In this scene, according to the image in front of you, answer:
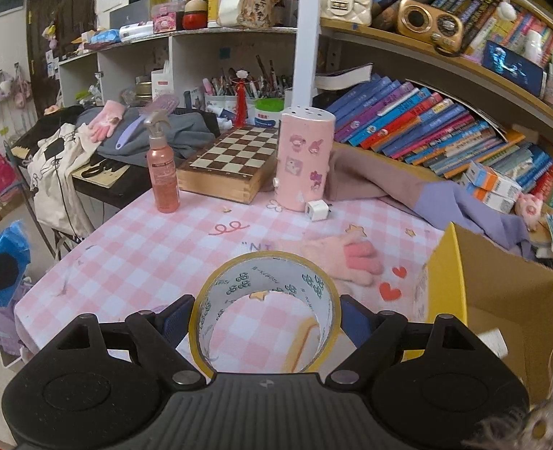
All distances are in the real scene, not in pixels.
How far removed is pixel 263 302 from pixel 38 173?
70.8 cm

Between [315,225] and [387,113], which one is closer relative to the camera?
[315,225]

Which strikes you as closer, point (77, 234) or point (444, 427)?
point (444, 427)

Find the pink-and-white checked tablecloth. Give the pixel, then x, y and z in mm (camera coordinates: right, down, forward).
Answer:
(137,261), at (-194, 50, 338)

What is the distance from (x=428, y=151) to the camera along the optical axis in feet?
1.788

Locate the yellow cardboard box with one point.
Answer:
(451, 276)

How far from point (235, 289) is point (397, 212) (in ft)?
1.399

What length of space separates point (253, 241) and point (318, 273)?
251 millimetres

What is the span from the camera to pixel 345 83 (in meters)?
0.503

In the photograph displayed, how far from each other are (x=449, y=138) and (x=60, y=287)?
2.576 feet

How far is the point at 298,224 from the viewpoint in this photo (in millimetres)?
430

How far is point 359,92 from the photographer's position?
0.544 metres

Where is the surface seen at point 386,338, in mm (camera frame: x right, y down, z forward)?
(35, 35, 74)

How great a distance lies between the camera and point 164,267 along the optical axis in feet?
1.107

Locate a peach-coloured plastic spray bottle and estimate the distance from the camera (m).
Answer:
[161, 171], 0.377 m

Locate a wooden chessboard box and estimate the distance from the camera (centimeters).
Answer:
(229, 163), 47.3 centimeters

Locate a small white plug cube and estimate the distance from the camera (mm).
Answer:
(316, 210), 427 mm

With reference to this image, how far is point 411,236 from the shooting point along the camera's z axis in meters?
0.433

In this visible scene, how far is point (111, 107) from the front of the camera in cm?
59.6

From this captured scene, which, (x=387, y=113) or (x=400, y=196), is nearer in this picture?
(x=400, y=196)

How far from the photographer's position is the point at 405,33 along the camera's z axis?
37.5cm

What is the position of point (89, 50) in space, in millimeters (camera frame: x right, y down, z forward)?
(-722, -697, 698)
